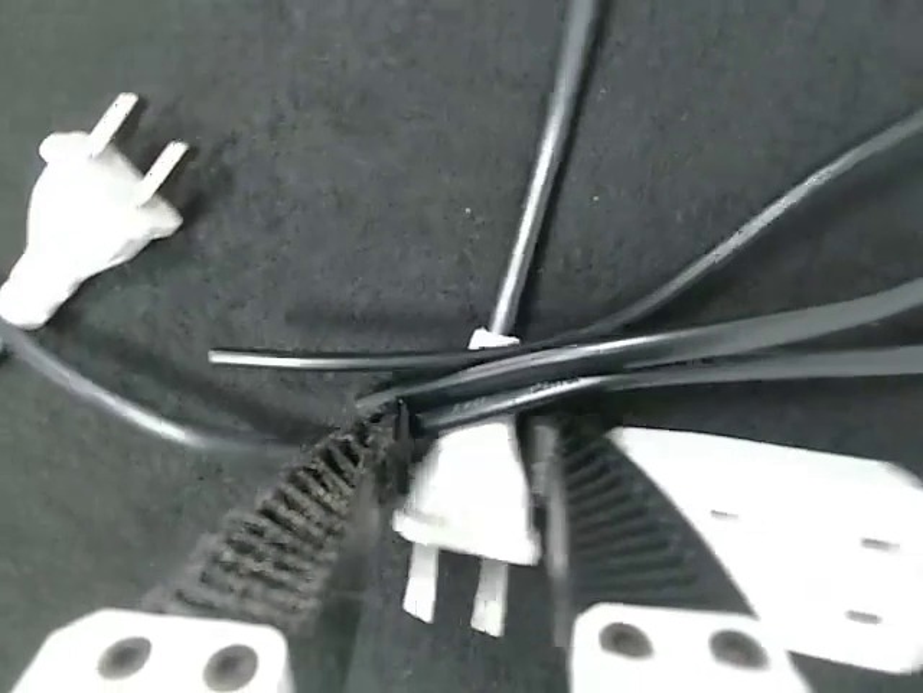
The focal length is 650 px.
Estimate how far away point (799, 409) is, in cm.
12.0
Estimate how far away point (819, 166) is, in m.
0.113
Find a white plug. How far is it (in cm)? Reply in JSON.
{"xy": [97, 210], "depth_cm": 12.7}
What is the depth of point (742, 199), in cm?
11.5
